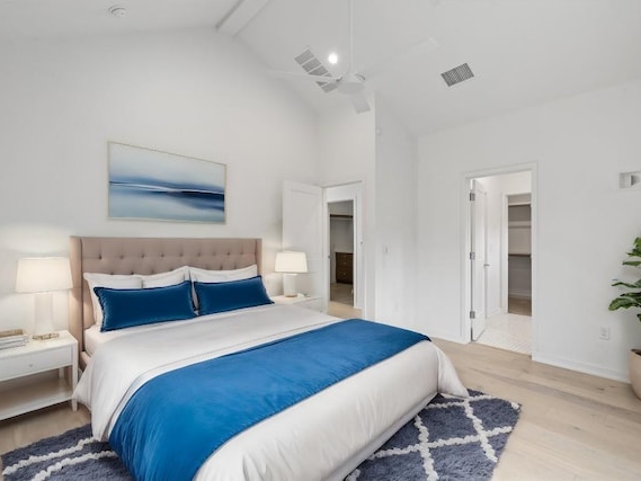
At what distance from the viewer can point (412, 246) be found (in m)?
4.64

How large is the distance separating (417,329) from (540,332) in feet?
5.03

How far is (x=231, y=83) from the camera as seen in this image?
13.2ft

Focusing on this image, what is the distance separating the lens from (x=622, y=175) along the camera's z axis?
10.1 feet

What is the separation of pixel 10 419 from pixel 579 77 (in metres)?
5.56

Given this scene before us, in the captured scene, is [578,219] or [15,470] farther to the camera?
[578,219]

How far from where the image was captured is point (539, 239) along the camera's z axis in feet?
11.7

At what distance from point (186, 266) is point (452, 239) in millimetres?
3213

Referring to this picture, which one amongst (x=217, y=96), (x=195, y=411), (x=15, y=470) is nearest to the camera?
(x=195, y=411)

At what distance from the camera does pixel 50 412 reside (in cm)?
258

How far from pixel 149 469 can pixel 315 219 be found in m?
3.58

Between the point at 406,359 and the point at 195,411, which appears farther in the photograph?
the point at 406,359

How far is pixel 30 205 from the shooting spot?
276 centimetres

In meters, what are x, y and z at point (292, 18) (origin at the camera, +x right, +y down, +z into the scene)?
(-0.30, -2.41, 3.63)

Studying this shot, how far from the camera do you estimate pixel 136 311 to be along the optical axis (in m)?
2.71

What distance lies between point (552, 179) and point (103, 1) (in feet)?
14.3

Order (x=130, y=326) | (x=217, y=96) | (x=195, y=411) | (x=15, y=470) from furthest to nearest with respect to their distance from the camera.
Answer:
(x=217, y=96) > (x=130, y=326) > (x=15, y=470) > (x=195, y=411)

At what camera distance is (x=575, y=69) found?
3.07m

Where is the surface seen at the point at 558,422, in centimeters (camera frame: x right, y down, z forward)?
(174, 133, 239)

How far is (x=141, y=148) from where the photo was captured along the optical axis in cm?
331

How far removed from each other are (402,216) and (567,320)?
2140 mm

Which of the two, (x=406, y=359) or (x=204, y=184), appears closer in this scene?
(x=406, y=359)

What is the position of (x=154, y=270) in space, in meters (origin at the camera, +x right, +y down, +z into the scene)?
(-1.64, 0.30, 3.35)
